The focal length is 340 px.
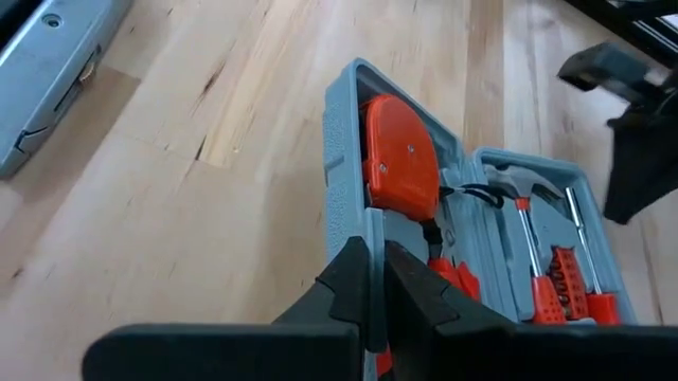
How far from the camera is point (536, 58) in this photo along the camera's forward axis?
36.4 centimetres

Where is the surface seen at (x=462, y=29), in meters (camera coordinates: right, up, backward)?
(0.117, 0.159, -0.330)

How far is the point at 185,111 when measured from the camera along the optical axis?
195 millimetres

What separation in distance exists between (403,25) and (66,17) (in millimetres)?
236

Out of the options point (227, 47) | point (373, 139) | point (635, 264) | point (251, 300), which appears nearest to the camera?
point (373, 139)

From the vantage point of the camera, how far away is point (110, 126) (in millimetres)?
177

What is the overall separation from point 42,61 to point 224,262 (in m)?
0.13

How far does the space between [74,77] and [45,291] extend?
0.339 feet

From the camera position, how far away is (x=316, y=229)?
0.658 ft

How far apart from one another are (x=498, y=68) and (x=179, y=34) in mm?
281

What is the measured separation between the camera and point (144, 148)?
17.9cm

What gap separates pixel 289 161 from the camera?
0.686ft

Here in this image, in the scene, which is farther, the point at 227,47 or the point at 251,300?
the point at 227,47

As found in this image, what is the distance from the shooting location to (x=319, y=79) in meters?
0.24

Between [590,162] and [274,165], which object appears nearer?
[274,165]

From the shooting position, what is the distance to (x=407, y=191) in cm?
13.8

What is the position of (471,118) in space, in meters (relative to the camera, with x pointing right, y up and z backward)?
(0.110, 0.064, -0.288)
